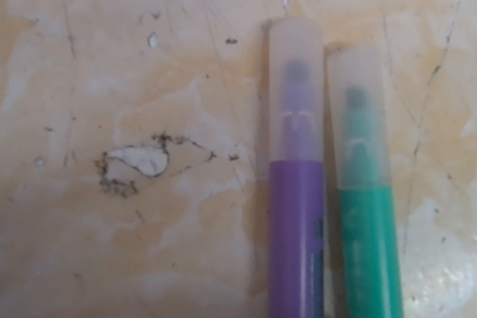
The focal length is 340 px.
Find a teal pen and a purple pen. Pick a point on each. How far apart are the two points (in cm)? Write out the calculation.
Teal pen: at (374, 301), depth ≈ 9.1 cm
Purple pen: at (293, 35), depth ≈ 10.0 cm
Difference across the image ≈ 7.3 cm
Depth difference = 10.0 − 9.1 = 0.9 cm
Total distance = √(difference across the image² + depth difference²) = √(7.3² + 0.9²) = 7.4 cm
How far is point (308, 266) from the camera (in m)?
0.092
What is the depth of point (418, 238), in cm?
10.3
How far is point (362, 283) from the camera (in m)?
0.092
